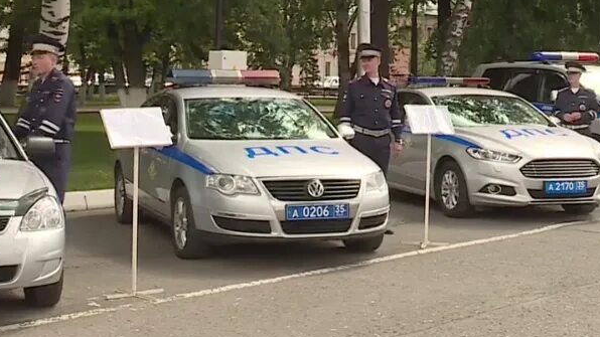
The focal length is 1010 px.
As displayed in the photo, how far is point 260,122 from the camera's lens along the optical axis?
1015 centimetres

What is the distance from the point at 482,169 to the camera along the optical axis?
11.9 metres

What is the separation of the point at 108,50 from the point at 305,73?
5028cm

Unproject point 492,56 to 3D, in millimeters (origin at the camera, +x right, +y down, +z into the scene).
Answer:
(6179, -3586, 32375)

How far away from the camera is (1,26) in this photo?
1688 inches

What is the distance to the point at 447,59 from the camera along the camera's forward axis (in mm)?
24717

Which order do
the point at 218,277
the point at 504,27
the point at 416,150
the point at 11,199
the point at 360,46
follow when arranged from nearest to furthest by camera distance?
the point at 11,199, the point at 218,277, the point at 416,150, the point at 360,46, the point at 504,27

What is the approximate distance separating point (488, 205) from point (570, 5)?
2252 centimetres

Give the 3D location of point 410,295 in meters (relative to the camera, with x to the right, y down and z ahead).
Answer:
(0.84, 0.97, 7.79)

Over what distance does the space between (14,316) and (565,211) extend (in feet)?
25.9

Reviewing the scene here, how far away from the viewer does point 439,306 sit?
7.40 meters

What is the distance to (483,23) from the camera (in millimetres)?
32750

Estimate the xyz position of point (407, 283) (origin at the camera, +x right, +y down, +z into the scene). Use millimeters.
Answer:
(868, 928, 8263)

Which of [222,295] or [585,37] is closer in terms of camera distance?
[222,295]

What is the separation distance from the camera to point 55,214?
6890 millimetres

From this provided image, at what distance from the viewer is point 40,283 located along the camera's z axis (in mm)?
6794

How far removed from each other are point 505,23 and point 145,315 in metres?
27.0

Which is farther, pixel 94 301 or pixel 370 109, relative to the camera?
pixel 370 109

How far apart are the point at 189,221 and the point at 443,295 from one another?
8.10ft

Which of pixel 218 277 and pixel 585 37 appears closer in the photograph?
pixel 218 277

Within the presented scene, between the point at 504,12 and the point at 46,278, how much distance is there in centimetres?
2732

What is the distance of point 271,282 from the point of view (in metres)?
8.30

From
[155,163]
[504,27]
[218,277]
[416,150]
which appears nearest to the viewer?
[218,277]
